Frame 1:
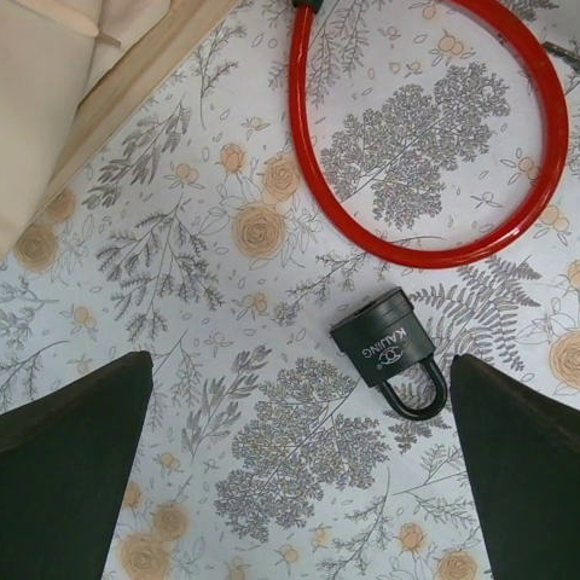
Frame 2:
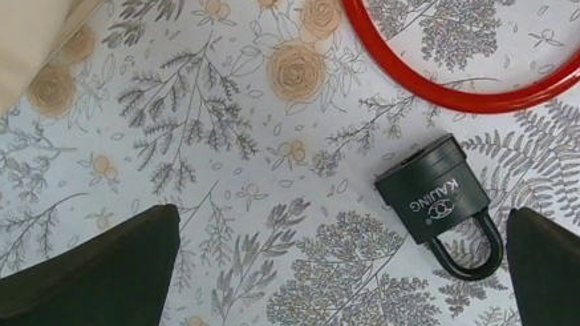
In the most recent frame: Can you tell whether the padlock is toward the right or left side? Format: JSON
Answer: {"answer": "right"}
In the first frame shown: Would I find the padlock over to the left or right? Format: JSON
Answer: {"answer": "right"}
